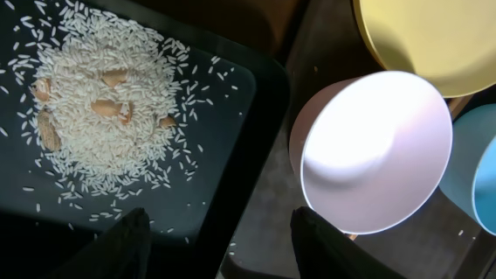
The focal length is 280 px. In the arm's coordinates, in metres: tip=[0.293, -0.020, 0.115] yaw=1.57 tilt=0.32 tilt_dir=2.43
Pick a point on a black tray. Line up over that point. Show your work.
Black tray: pixel (2, 240)
Going straight down, the gripper lands at: (183, 132)
Error right in the picture ≈ -0.126 m
Error up in the picture ≈ -0.071 m
Picture right, in the arm's axes = (cos(yaw), sin(yaw)) = (cos(1.57), sin(1.57)) = (0.001, 1.000)
Picture up, in the arm's axes = (-sin(yaw), cos(yaw)) = (-1.000, 0.001)
Move = error right * picture right + error up * picture up = -0.126 * (0.001, 1.000) + (-0.071) * (-1.000, 0.001) = (0.071, -0.126) m
Goal = tip + move = (0.293, -0.020) + (0.071, -0.126) = (0.364, -0.146) m
Length of the move = sqrt(0.071^2 + (-0.126)^2) = 0.145 m
Lined up to begin with (within 0.02 m)? 0.145 >= 0.02, so no
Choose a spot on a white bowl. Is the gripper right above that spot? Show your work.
White bowl: pixel (376, 150)
Going straight down, the gripper lands at: (183, 132)
Error right in the picture ≈ 0.164 m
Error up in the picture ≈ -0.021 m
Picture right, in the arm's axes = (cos(yaw), sin(yaw)) = (cos(1.57), sin(1.57)) = (0.001, 1.000)
Picture up, in the arm's axes = (-sin(yaw), cos(yaw)) = (-1.000, 0.001)
Move = error right * picture right + error up * picture up = 0.164 * (0.001, 1.000) + (-0.021) * (-1.000, 0.001) = (0.021, 0.164) m
Goal = tip + move = (0.293, -0.020) + (0.021, 0.164) = (0.314, 0.144) m
Length of the move = sqrt(0.021^2 + 0.164^2) = 0.165 m
Lined up (within 0.02 m)? 0.165 >= 0.02, so no
